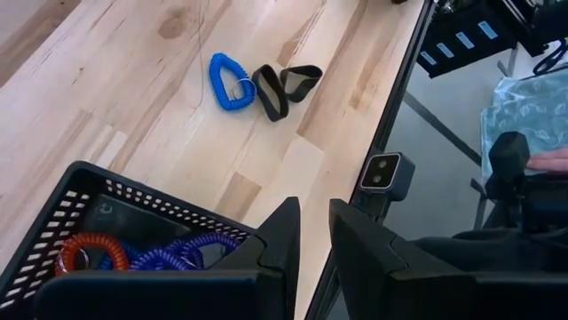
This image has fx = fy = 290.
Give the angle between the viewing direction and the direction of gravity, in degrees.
26

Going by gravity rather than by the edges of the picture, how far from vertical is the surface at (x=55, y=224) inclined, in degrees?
13

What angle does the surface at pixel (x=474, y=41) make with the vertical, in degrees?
4

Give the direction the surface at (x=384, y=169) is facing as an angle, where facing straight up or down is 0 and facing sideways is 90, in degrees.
83

